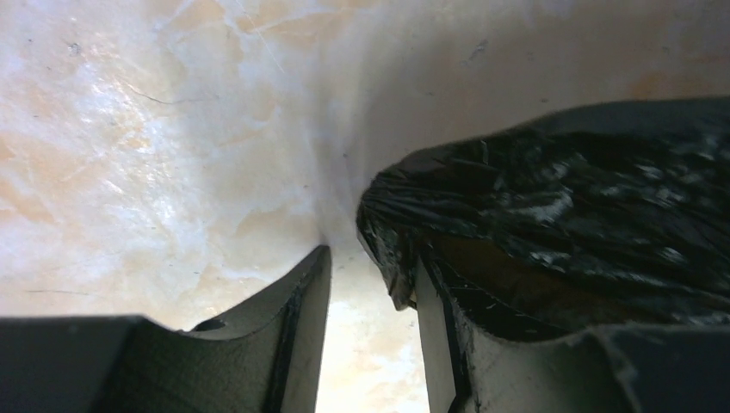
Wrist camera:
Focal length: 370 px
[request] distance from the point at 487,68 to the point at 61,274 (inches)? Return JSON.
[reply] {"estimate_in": 6.8}
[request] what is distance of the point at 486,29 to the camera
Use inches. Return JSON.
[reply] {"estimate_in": 4.9}
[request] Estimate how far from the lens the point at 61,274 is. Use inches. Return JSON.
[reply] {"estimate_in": 5.4}
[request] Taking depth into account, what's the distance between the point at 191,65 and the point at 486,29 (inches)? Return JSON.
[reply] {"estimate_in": 3.8}
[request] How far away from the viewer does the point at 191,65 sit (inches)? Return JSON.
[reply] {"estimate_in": 4.4}
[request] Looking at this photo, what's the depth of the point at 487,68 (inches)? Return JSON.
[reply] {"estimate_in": 5.1}
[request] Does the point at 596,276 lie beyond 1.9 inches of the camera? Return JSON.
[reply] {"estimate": true}
